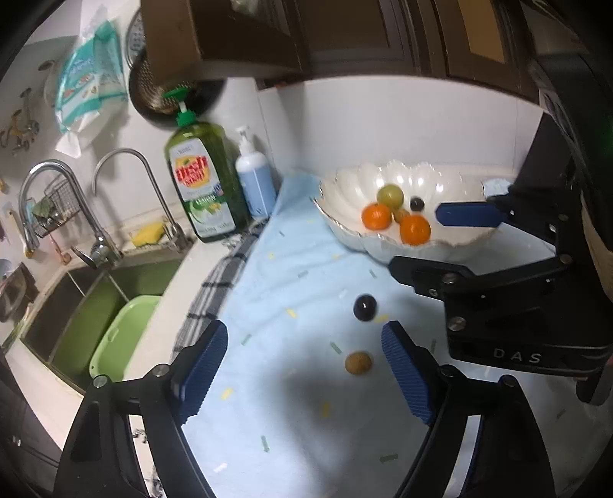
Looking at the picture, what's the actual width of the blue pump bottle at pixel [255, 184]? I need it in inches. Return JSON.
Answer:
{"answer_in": 2.3}
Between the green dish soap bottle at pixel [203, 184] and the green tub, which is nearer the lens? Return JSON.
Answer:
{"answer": "green dish soap bottle"}
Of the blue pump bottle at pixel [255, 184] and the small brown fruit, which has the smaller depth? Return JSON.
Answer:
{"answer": "small brown fruit"}
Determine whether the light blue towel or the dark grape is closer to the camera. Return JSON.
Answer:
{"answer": "light blue towel"}
